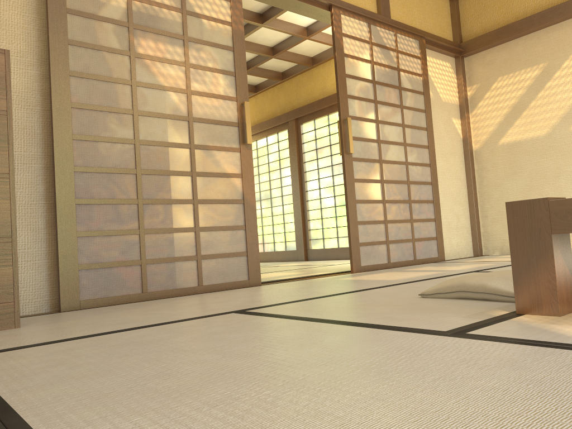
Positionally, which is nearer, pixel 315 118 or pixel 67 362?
pixel 67 362

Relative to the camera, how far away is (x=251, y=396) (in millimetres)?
880

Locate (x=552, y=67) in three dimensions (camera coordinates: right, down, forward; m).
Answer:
(2.61, -1.44, 4.85)

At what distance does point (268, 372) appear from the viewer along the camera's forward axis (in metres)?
1.04

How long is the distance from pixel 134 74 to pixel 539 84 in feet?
13.1

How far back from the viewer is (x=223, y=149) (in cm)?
336

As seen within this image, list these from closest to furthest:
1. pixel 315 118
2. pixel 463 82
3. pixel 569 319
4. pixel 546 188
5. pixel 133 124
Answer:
1. pixel 569 319
2. pixel 133 124
3. pixel 546 188
4. pixel 463 82
5. pixel 315 118

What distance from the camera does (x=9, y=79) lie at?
213 cm

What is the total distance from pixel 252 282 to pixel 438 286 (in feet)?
5.28

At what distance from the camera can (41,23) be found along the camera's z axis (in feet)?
9.17

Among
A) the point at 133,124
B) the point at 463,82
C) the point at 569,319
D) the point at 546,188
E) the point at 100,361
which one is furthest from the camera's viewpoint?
the point at 463,82

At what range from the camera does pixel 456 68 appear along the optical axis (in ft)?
18.2

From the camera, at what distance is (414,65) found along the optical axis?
4877 millimetres

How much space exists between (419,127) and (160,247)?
2946 millimetres

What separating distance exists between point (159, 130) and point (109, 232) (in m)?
0.71

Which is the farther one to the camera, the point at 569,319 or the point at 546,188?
the point at 546,188

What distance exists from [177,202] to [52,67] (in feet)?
3.35

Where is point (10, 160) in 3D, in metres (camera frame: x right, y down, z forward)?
(-1.17, -0.23, 2.10)

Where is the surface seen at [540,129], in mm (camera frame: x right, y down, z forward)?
(2544, -846, 4954)

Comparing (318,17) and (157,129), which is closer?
(157,129)

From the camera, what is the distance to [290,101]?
7.88 metres

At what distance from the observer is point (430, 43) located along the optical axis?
515cm

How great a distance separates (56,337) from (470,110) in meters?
5.01
